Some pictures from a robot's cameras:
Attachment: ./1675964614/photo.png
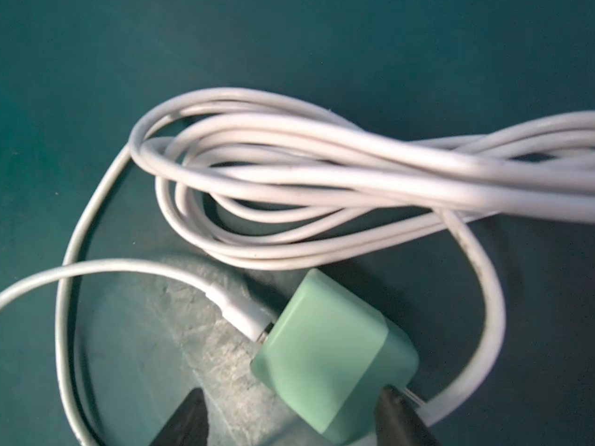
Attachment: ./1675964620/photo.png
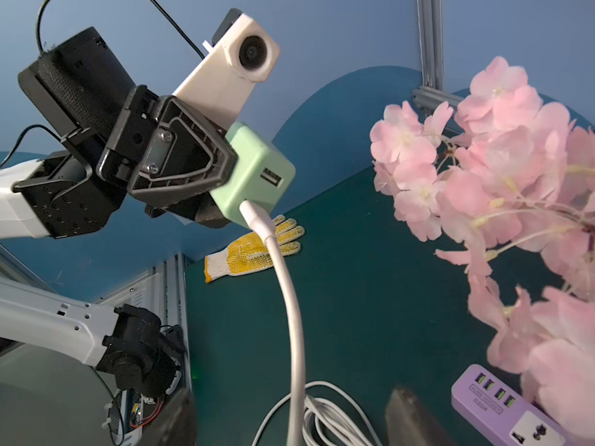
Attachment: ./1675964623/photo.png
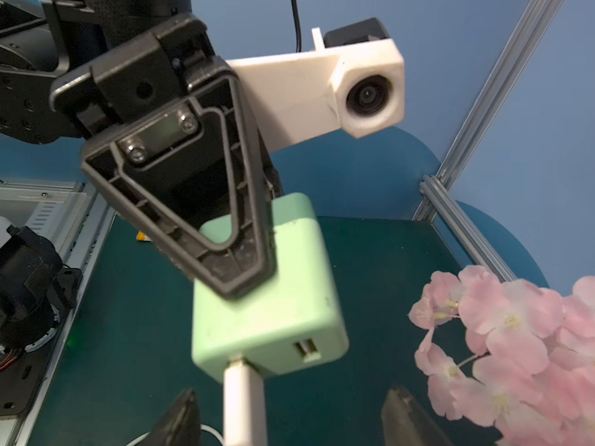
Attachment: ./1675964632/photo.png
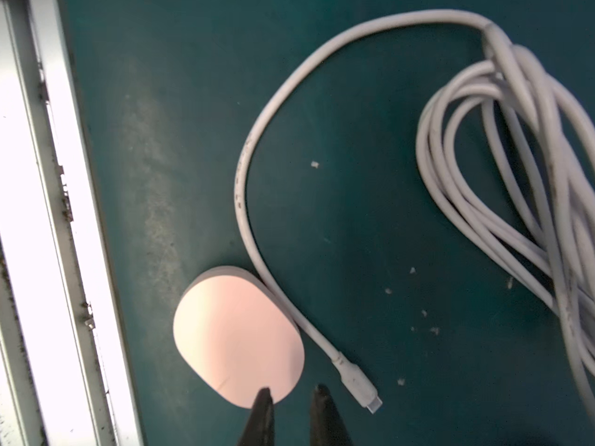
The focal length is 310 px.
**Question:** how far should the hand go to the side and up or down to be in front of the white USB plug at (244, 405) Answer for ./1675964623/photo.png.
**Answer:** 1.6cm left; 1.5cm up.

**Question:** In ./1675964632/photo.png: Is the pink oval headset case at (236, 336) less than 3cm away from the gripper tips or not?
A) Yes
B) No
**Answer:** B

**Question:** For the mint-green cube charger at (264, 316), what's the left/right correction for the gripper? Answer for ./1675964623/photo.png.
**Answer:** 1.1cm left.

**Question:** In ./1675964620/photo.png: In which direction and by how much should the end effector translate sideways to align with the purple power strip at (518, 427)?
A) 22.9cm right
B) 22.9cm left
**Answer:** A

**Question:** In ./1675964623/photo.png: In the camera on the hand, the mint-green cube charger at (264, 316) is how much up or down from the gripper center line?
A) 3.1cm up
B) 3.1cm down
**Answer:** A

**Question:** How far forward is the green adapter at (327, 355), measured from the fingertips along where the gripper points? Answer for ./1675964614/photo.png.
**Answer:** 1.4cm.

